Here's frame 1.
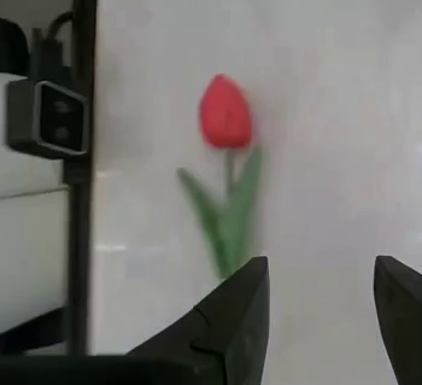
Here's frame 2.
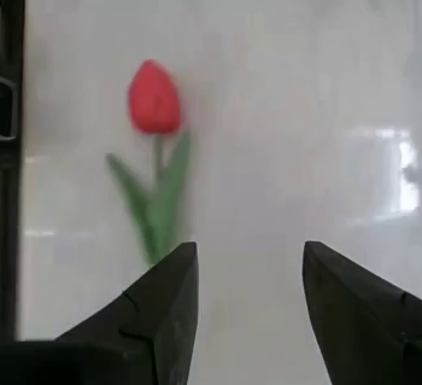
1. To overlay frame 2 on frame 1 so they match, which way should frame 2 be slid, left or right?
Right
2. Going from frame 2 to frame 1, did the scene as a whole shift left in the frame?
No
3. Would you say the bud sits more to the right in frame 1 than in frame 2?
Yes
